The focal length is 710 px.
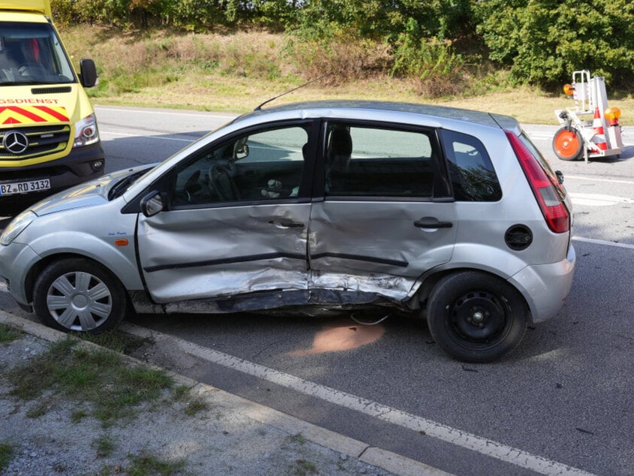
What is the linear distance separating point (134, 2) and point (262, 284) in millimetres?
33153

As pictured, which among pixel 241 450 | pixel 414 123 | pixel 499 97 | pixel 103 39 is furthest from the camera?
pixel 103 39

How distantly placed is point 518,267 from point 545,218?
1.21 ft

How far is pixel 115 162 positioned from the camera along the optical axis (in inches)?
489

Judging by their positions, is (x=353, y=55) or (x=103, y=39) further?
(x=103, y=39)

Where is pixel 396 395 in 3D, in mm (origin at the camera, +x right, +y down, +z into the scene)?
(502, 991, 4442)

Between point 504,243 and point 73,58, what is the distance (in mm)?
33311

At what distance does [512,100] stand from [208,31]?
57.2ft

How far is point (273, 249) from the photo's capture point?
5013mm

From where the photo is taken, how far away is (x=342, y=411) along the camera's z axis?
14.0 ft

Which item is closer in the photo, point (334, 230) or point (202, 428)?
point (202, 428)

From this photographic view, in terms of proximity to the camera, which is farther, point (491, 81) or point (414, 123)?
point (491, 81)

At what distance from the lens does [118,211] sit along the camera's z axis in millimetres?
5077

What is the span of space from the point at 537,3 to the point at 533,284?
63.9 feet

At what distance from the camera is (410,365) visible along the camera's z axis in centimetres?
483

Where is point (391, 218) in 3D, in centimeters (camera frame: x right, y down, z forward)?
(51, -13, 479)

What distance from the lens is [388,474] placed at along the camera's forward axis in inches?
137

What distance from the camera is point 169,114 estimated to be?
66.0 ft

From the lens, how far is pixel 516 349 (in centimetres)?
505

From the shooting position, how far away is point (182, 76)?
97.2 feet

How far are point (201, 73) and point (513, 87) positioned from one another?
42.8ft

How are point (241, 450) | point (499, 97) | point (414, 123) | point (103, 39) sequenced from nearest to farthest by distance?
point (241, 450) < point (414, 123) < point (499, 97) < point (103, 39)

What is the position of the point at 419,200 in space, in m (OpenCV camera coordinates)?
(0.69, -0.25, 4.75)
